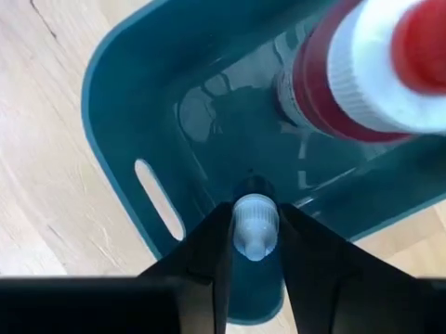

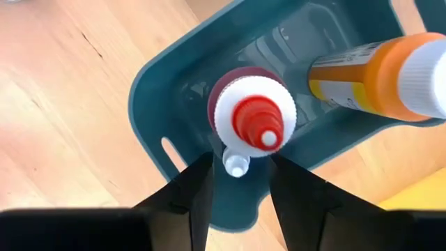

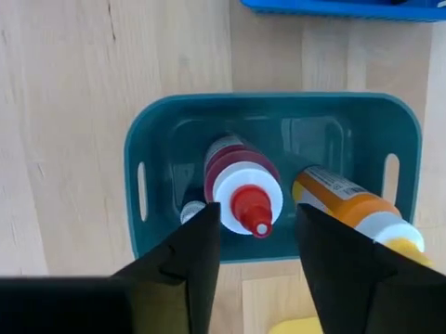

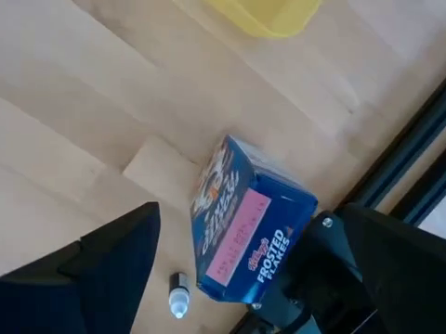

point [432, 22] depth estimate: 26.8 centimetres
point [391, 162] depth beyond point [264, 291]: 10.8 centimetres
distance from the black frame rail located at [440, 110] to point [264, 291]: 23.7 centimetres
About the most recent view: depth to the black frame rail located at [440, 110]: 27.2 centimetres
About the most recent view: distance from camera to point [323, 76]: 26.8 centimetres
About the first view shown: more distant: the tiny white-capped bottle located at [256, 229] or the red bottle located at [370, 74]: The tiny white-capped bottle
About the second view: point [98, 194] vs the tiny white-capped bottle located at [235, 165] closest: The tiny white-capped bottle located at [235, 165]
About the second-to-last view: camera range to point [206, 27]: 19.4 centimetres
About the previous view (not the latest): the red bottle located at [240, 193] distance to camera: 11.2 centimetres
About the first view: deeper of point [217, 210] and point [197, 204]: Point [197, 204]
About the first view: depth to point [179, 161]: 14.5 centimetres
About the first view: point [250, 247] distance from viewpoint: 9.0 centimetres
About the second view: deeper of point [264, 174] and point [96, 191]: Point [96, 191]
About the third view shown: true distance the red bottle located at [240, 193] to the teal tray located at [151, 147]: 8.8 centimetres
